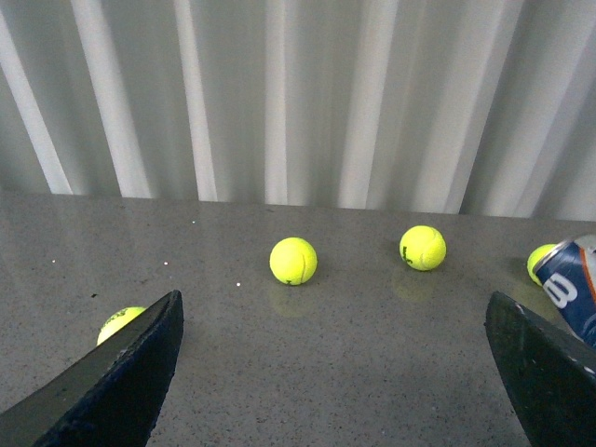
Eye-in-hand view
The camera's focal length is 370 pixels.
### Before grasping the tennis ball near (x=292, y=261), does the gripper need to go left?
Options: Yes | No
Yes

### How far past the fingertips, in the pointing direction, is the tennis ball near (x=292, y=261)?
Options: 182 mm | 340 mm
340 mm

